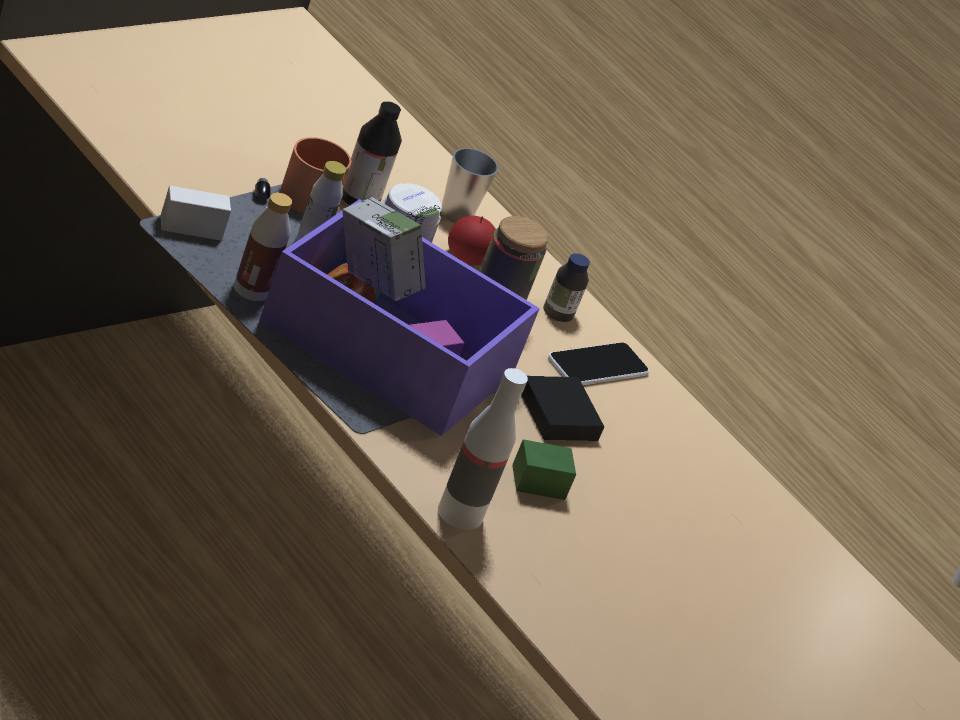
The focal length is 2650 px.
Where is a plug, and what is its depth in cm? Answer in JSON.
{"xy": [262, 189], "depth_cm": 379.7}
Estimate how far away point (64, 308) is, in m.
4.41
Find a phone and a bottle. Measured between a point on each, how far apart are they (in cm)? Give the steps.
Phone: pixel (599, 363), depth ≈ 374.2 cm
Bottle: pixel (323, 198), depth ≈ 369.6 cm
Difference across the image ≈ 44.9 cm
Depth difference = 374.2 - 369.6 = 4.6 cm
Straight-line distance = sqrt(difference across the image^2 + depth difference^2) = sqrt(44.9^2 + 4.6^2) = 45.1 cm
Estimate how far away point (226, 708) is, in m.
3.88
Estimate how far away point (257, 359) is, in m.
4.57
